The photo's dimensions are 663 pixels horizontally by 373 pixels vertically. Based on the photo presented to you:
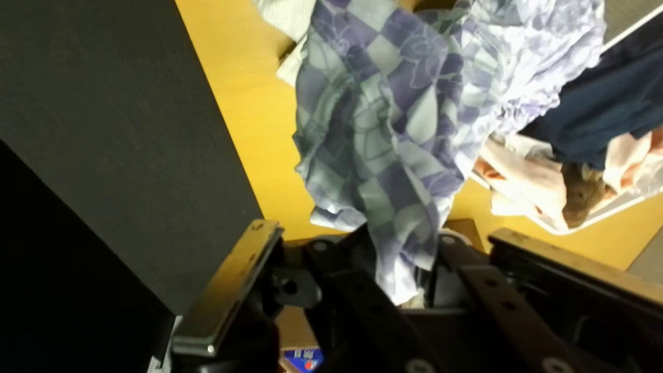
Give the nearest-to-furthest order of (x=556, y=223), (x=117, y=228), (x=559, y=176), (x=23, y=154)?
1. (x=559, y=176)
2. (x=556, y=223)
3. (x=23, y=154)
4. (x=117, y=228)

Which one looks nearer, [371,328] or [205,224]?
[371,328]

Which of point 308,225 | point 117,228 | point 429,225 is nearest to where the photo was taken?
point 429,225

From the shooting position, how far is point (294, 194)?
82.9cm

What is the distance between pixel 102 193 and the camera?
80.26 inches

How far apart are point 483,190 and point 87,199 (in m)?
2.095

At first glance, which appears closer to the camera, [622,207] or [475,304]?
[475,304]

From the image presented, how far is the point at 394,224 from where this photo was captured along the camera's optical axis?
0.428 ft

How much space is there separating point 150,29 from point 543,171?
54.76 inches

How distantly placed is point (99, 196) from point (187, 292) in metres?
1.091

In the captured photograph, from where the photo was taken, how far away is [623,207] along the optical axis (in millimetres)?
543

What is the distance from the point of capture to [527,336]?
0.250ft

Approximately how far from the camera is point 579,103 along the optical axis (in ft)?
1.500

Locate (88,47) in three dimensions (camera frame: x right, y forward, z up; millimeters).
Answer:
(-915, 1440, 528)

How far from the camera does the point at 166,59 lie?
146.3 cm

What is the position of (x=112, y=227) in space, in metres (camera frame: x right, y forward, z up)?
(-1.293, 2.250, -0.239)

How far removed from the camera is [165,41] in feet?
4.616

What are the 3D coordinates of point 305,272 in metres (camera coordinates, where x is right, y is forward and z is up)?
(-0.007, 0.109, -0.025)

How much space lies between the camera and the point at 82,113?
1668mm

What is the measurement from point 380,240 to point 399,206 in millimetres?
14

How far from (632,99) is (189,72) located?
1.435m

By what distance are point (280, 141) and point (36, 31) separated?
1307mm

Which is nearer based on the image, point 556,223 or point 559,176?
point 559,176
